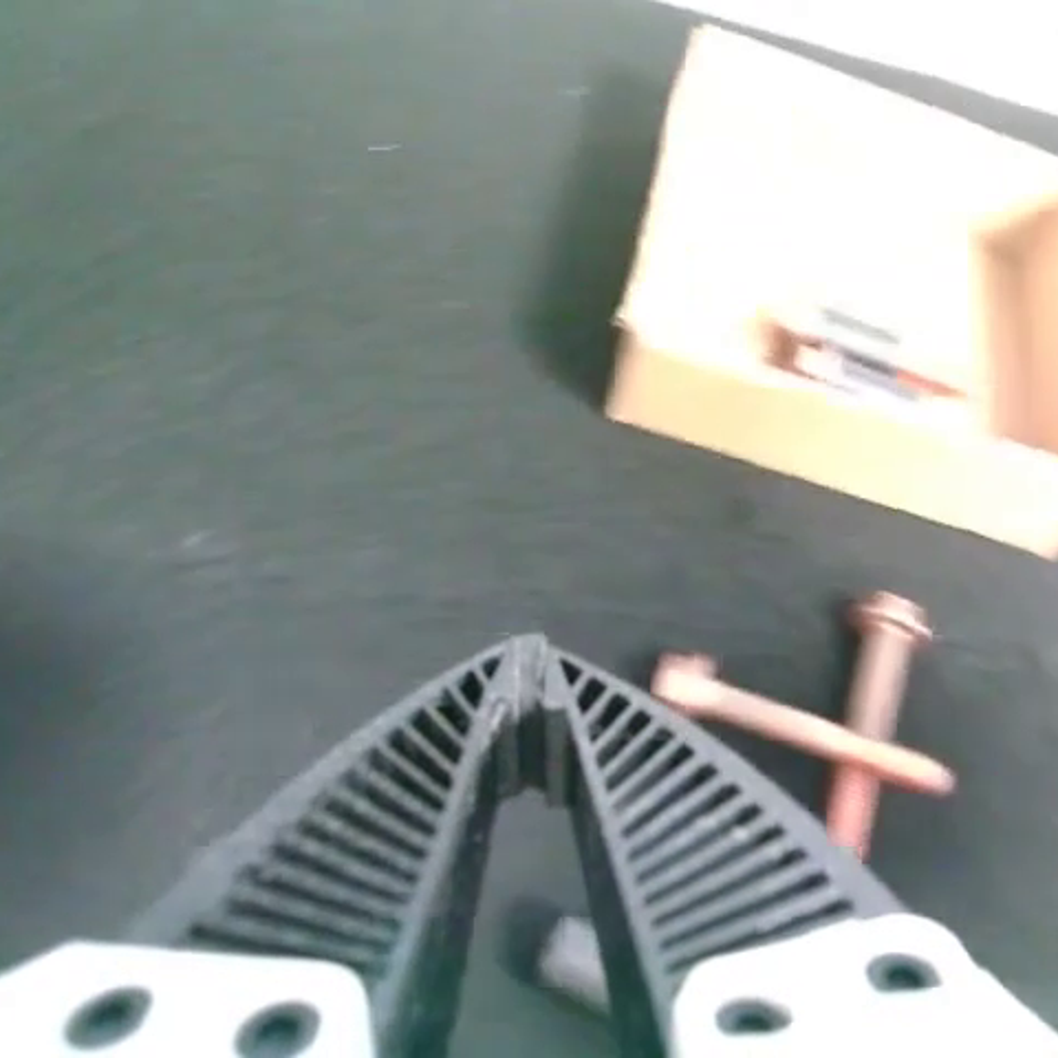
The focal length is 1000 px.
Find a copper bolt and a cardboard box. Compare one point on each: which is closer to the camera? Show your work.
Copper bolt: at (686, 684), depth ≈ 25.3 cm
Cardboard box: at (810, 181), depth ≈ 36.7 cm
Compare the depths: 25.3 < 36.7
Answer: copper bolt
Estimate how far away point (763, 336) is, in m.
0.321
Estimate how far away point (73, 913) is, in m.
0.205
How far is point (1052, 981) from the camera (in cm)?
25.0
